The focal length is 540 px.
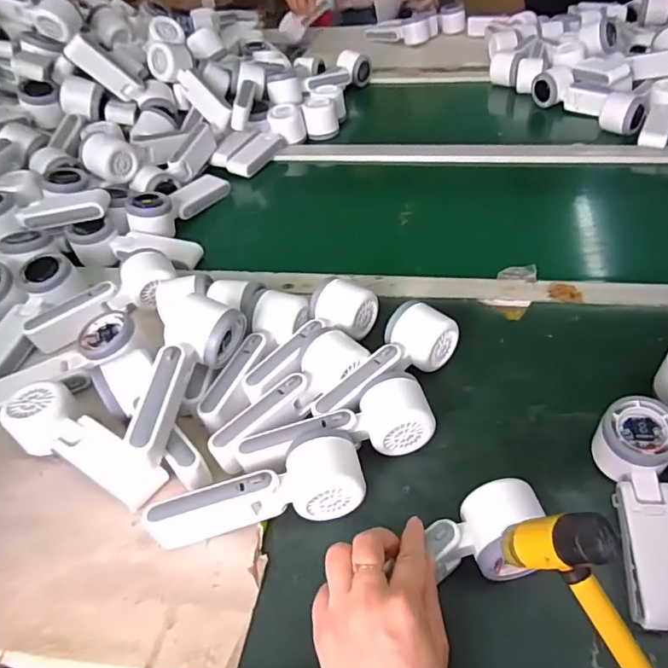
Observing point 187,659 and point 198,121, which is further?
point 198,121

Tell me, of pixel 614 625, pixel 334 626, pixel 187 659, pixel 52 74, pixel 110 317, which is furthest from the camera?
pixel 52 74

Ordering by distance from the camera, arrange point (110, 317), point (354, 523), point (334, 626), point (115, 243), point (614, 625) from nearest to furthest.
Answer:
point (614, 625) → point (334, 626) → point (354, 523) → point (110, 317) → point (115, 243)

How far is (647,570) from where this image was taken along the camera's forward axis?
0.353m

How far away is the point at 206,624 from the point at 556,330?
42.8cm

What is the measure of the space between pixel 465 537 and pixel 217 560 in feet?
0.639

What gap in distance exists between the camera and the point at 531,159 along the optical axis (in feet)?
2.895

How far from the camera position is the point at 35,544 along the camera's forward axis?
0.475m

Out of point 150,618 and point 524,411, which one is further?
point 524,411

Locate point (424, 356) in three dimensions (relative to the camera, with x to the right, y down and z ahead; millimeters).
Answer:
(90, 23, 520)

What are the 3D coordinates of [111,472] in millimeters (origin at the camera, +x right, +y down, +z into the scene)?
(-187, 120, 481)

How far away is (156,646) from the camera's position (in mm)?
392

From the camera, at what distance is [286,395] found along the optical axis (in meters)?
0.493

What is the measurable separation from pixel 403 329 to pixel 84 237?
1.504ft

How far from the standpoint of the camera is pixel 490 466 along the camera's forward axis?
1.503ft

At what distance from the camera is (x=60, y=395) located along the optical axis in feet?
1.724

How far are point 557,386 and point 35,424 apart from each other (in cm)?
48.4

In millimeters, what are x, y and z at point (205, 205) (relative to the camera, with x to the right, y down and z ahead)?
(-185, -186, 837)

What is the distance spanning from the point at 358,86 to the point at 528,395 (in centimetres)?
86.6

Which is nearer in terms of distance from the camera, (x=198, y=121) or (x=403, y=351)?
(x=403, y=351)

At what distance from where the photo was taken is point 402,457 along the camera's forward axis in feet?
1.561

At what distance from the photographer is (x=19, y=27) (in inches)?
38.82

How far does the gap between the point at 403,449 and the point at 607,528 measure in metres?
0.244
